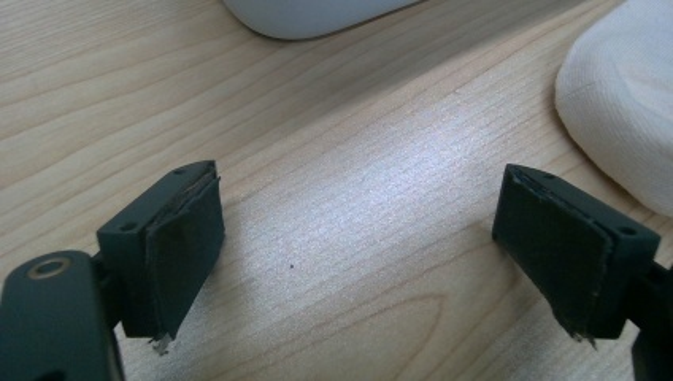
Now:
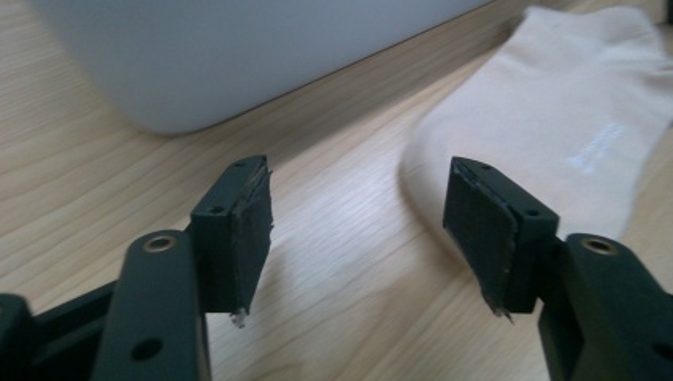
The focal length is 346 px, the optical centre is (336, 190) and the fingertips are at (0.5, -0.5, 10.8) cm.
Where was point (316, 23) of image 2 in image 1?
out of view
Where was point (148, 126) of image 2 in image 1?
[260, 29]
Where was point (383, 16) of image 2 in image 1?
out of view
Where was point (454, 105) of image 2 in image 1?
[622, 22]
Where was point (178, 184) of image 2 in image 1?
[285, 98]
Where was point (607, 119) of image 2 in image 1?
out of view
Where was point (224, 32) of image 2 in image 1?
out of view
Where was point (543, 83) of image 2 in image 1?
out of view
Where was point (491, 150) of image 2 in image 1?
[667, 76]
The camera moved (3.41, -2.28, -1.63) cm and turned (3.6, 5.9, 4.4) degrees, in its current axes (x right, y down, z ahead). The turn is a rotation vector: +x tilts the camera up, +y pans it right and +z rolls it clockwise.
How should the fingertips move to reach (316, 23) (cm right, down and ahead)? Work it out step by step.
In image 1: out of view, so can't triangulate
Estimated depth ≈ 13.7 cm
Right of the camera = (x - centre x) · depth / focal length = (316 - 336) · 13.7 / 346 = -0.8 cm
Down from the camera = (y - centre y) · depth / focal length = (23 - 190) · 13.7 / 346 = -6.6 cm
Offset = (right, down, depth) - fingertips = (-0.8, -6.6, 13.7) - (0.5, -0.5, 10.8) = (-1.3, -6.1, 2.9) cm
If I closed now, would that point be between the fingertips? no
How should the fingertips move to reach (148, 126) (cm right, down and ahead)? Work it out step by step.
In image 1: (260, 29)
Lens distortion: small
Corrected for the turn = (260, 29) rotated by (-3.6, -5.9, -4.4) degrees = (213, 58)
Parallax in y = 58 - 126 = -68 px
Pixels from centre = 58 - 190 = -132 px
Depth = (focal length · move down - pixels from centre · move ahead) / parallax = (346 · (-2.28) - (-132) · (-1.63)) / (-68) = (-788.88 - 215.16) / (-68) = -1004.04 / (-68) = 14.8 cm
Right of the camera = (x - centre x) · depth / focal length = (148 - 336) · 14.8 / 346 = -8.0 cm
Down from the camera = (y - centre y) · depth / focal length = (126 - 190) · 14.8 / 346 = -2.7 cm
Offset = (right, down, depth) - fingertips = (-8.0, -2.7, 14.8) - (0.5, -0.5, 10.8) = (-8.5, -2.2, 4.0) cm
If I closed now, would that point be between the fingertips? no
